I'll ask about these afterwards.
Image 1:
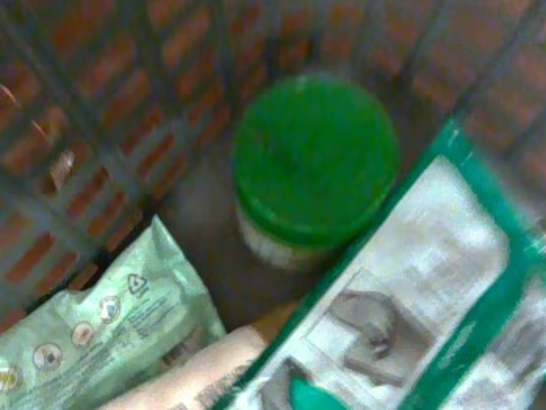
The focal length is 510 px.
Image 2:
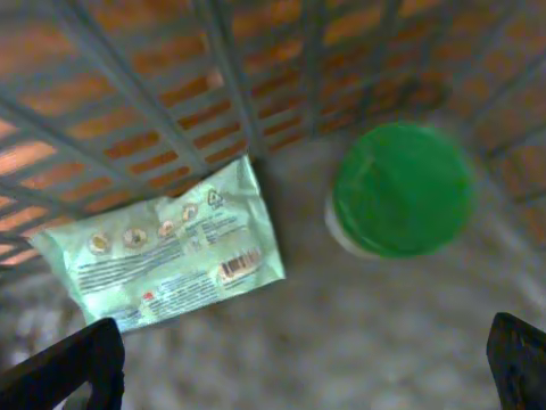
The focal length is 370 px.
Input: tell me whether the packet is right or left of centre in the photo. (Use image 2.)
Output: Left
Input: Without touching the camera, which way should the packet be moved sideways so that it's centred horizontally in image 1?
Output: Right
